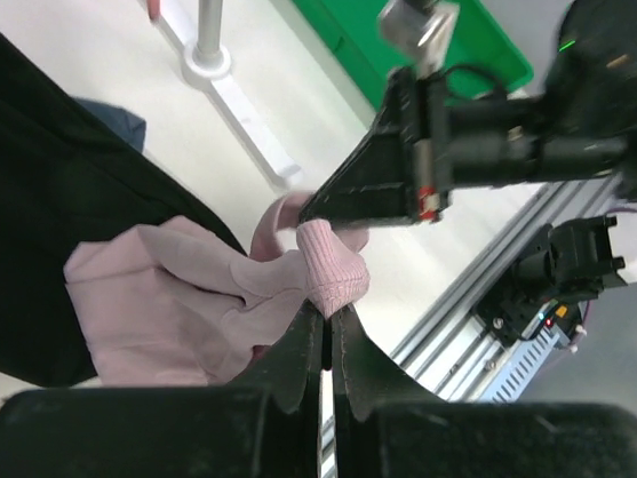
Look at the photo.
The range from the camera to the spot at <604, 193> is 71.0 cm.
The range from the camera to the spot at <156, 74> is 53.9 cm.
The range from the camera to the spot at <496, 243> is 61.7 cm.
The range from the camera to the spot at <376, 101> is 60.6 cm.
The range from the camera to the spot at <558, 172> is 28.0 cm.
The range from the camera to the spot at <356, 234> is 32.1 cm.
